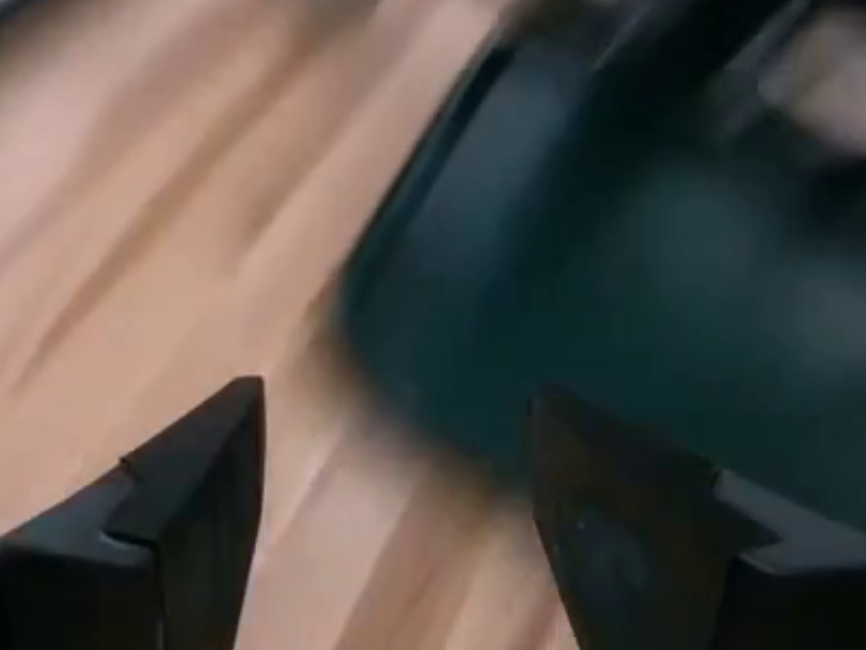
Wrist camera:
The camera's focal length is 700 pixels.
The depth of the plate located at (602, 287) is 45 cm.
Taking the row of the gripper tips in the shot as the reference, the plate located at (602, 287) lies above it.
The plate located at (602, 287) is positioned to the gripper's right.
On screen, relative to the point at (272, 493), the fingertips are higher.
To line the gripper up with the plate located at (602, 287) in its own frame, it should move 15 cm right and 10 cm down.
